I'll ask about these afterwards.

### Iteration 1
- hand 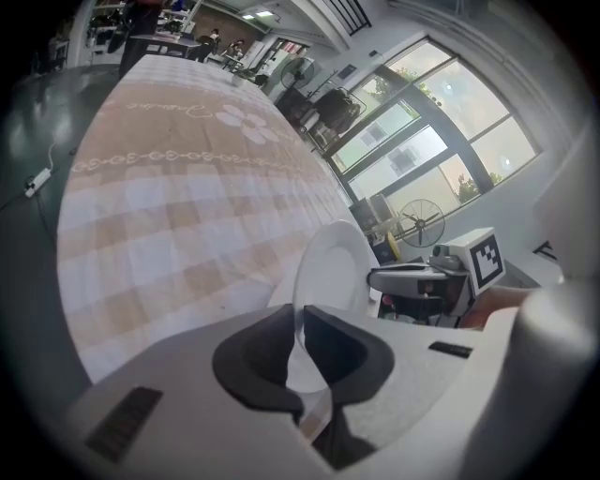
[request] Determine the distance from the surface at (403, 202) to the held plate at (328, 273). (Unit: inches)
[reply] They're about 126.0 in apart.
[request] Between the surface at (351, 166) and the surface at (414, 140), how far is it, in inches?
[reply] Approximately 59.2 in.
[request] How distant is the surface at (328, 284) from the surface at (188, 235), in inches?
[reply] Close to 5.8 in.
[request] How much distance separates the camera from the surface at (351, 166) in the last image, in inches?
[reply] Depth: 116.9 in.

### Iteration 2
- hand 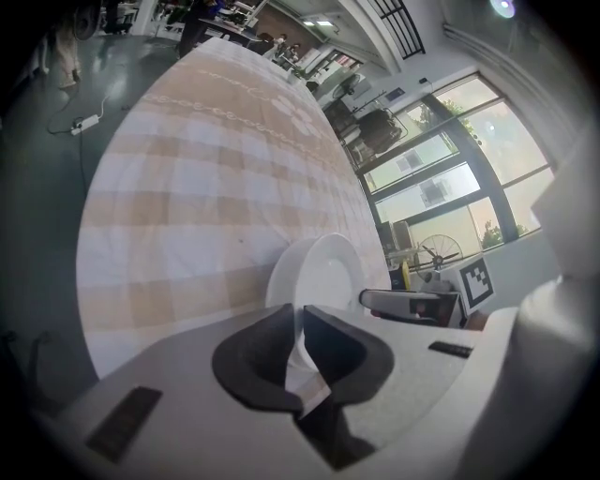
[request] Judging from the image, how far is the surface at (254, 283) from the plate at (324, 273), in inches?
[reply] The distance is about 2.8 in.
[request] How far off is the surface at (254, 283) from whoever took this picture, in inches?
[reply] It's 4.7 in away.
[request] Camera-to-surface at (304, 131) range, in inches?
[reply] It's roughly 12.1 in from the lens.
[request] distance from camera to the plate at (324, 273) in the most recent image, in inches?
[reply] It's 5.7 in away.
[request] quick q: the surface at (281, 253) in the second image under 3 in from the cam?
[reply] no
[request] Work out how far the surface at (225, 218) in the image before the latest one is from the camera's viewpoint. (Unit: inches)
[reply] The camera is 6.0 in from the surface at (225, 218) in the image before the latest one.
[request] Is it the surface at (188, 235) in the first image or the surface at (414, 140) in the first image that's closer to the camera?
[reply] Going with the surface at (188, 235) in the first image.
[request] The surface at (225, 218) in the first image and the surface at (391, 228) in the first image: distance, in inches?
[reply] 105.3 in or so.
